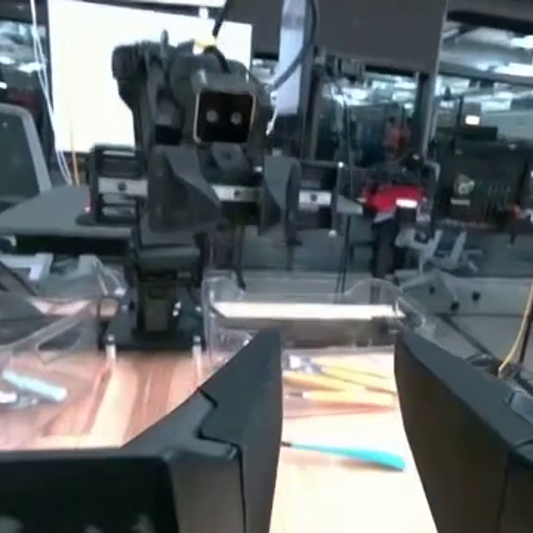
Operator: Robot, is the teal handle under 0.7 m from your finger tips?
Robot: Yep.
